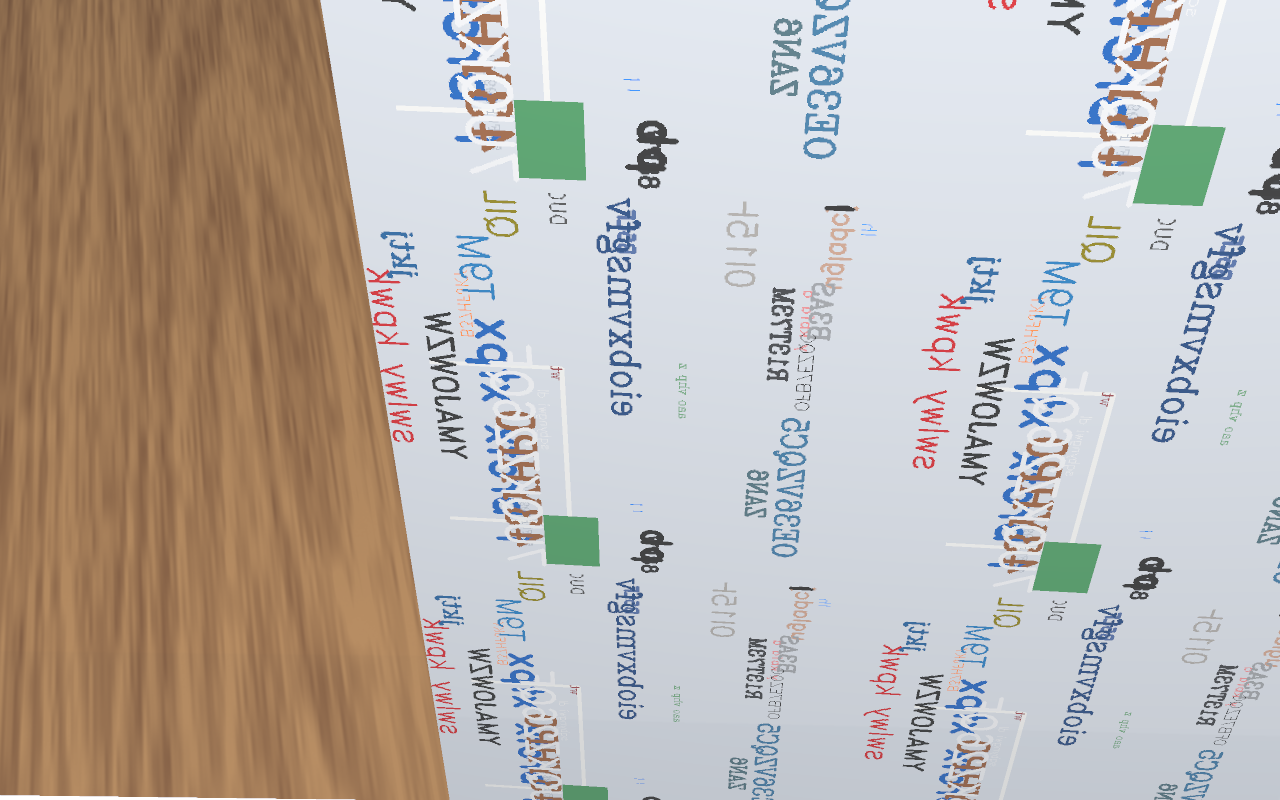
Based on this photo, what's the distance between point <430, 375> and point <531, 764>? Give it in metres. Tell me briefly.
Looks like 0.114 meters.

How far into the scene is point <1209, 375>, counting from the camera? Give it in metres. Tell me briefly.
Approximately 0.255 meters.

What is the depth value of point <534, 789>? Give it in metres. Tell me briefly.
Its depth is about 0.354 meters.

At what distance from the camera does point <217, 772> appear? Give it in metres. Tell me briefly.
0.442 meters or so.

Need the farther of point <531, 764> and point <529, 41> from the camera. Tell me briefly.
Point <531, 764> sits farther back.

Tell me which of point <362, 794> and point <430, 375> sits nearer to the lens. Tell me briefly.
Going with point <430, 375>.

